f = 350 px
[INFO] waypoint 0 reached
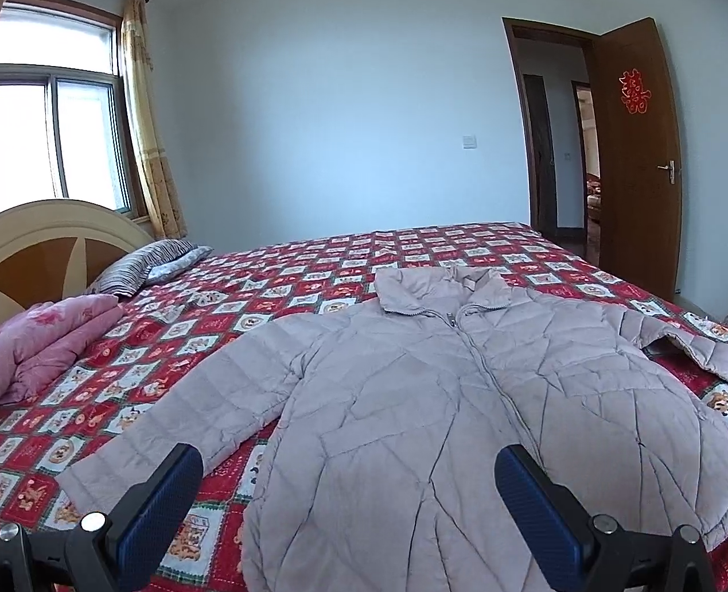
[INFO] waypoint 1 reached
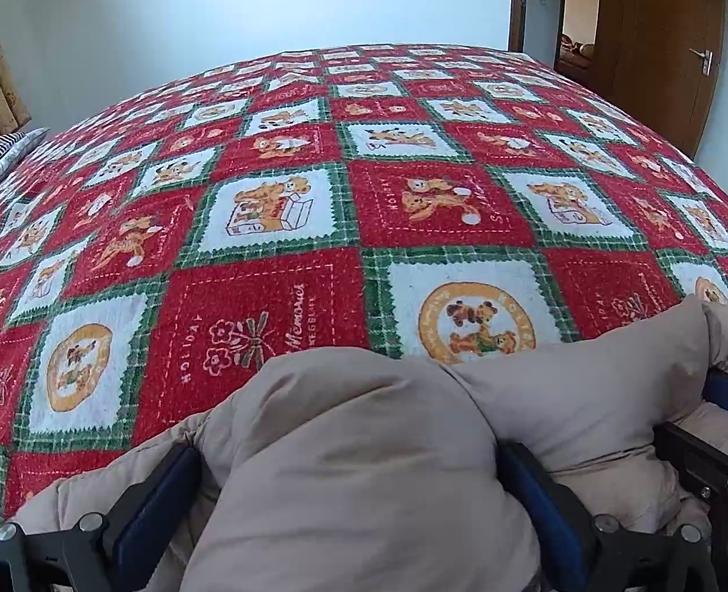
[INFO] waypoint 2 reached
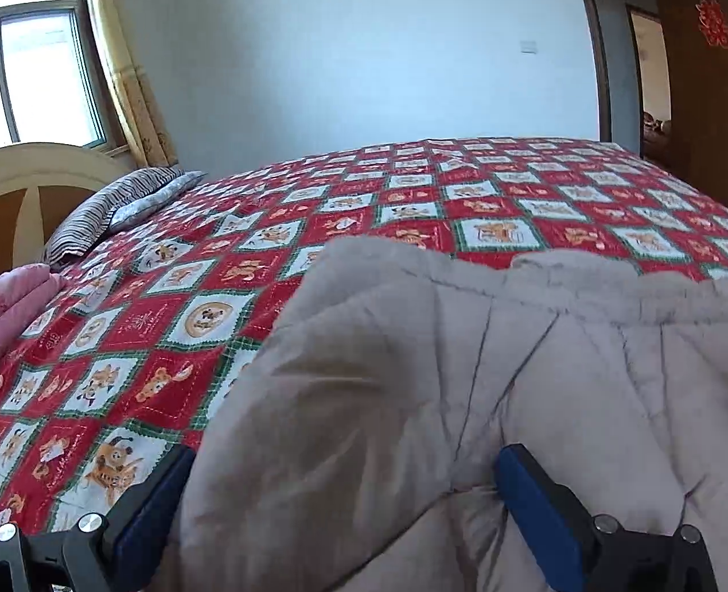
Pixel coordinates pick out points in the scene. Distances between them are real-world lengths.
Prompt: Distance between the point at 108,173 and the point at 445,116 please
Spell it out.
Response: One hundred seventy-four centimetres

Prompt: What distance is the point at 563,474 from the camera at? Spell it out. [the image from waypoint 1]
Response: Nine centimetres

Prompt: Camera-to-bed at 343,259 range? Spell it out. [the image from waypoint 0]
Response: One hundred seventeen centimetres

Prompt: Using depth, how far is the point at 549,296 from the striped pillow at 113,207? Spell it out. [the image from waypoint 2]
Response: One hundred twenty-three centimetres

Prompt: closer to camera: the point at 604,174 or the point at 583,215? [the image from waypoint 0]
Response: The point at 604,174

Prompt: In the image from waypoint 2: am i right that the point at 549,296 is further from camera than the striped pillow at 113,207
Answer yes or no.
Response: No

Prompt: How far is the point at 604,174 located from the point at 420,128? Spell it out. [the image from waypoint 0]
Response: One hundred sixty-two centimetres

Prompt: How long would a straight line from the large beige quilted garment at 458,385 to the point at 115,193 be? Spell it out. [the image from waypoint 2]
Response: One hundred twenty-seven centimetres

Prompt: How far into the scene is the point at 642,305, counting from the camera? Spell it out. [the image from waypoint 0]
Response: Fifty-eight centimetres

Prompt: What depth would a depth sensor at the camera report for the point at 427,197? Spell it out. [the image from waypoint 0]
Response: Two hundred forty-four centimetres

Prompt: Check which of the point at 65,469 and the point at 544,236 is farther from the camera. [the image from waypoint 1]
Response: The point at 544,236

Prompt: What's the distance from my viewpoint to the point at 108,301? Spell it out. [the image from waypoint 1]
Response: Sixteen centimetres

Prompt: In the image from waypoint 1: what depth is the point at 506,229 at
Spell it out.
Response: Eighteen centimetres

